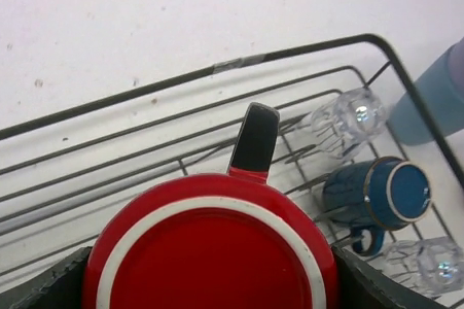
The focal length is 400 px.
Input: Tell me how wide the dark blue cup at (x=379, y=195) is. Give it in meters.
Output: Approximately 0.083 m
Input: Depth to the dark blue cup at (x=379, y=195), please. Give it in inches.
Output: Approximately 12.7 in
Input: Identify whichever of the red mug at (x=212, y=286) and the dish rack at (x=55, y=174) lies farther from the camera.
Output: The dish rack
